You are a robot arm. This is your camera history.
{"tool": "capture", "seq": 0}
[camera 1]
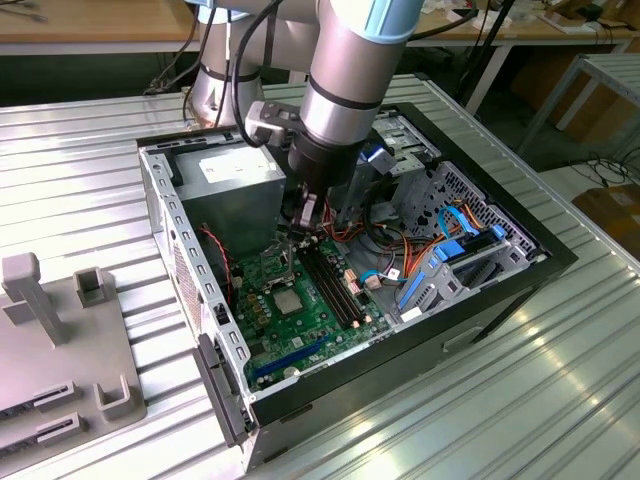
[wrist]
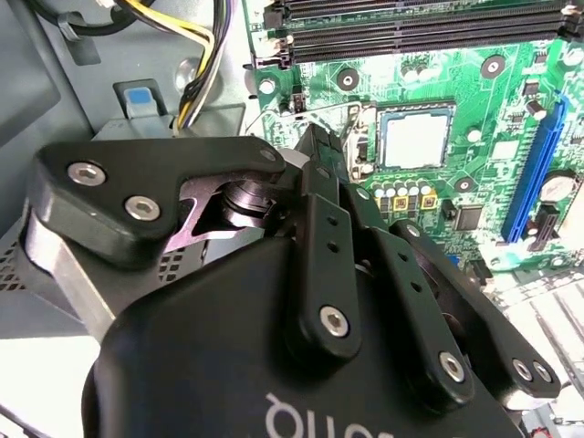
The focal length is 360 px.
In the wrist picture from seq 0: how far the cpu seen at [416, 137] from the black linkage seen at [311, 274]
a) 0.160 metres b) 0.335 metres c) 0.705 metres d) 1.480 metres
a
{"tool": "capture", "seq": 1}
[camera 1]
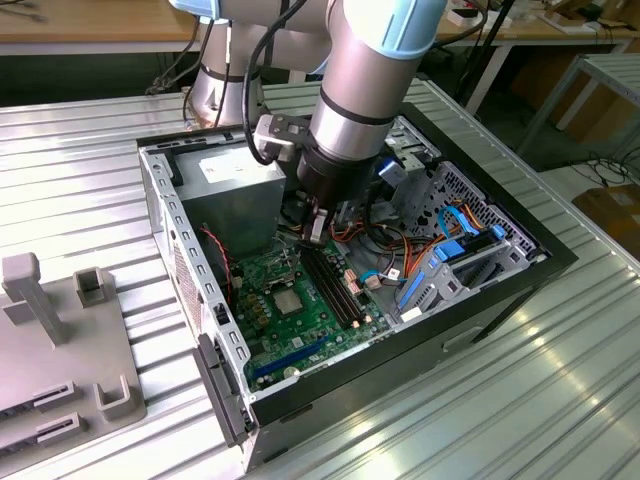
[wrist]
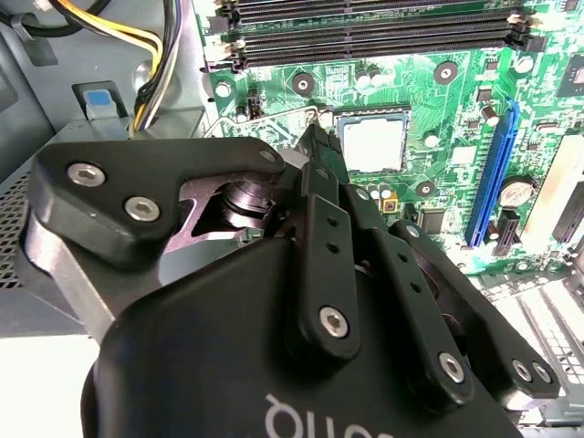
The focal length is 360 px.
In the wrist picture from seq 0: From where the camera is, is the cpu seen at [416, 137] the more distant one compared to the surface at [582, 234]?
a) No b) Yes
a
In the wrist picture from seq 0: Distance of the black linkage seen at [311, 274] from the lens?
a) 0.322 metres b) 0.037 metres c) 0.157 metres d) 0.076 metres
d
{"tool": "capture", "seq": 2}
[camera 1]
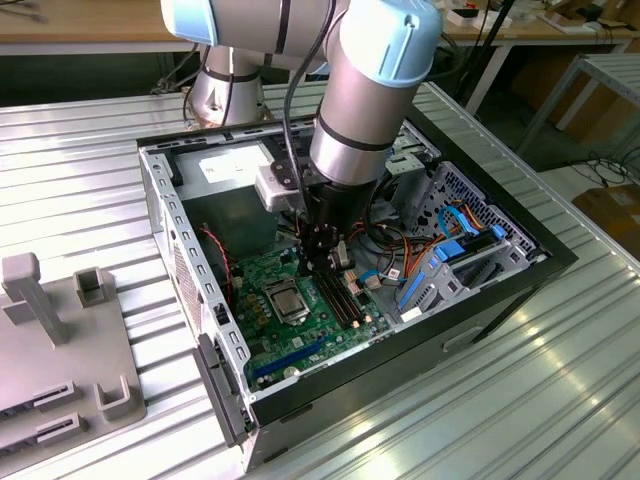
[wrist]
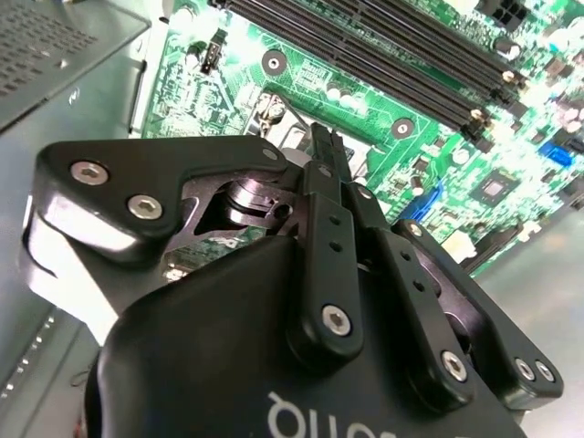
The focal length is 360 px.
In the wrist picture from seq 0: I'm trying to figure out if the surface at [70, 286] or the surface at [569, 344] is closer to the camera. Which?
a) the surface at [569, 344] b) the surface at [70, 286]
b
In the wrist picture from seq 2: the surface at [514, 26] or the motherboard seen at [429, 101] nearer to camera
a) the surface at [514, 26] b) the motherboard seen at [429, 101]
a
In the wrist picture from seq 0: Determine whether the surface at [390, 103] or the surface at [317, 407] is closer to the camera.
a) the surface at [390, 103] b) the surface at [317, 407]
b
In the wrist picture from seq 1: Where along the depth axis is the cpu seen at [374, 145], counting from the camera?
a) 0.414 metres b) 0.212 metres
b
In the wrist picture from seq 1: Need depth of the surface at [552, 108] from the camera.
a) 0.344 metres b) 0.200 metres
b
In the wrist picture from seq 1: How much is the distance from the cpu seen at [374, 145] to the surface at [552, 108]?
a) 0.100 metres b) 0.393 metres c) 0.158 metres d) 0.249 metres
a
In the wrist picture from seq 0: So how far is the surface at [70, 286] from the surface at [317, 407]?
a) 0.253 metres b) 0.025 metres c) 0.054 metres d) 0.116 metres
c
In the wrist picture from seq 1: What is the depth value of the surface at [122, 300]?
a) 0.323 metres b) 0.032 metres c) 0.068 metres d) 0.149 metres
c
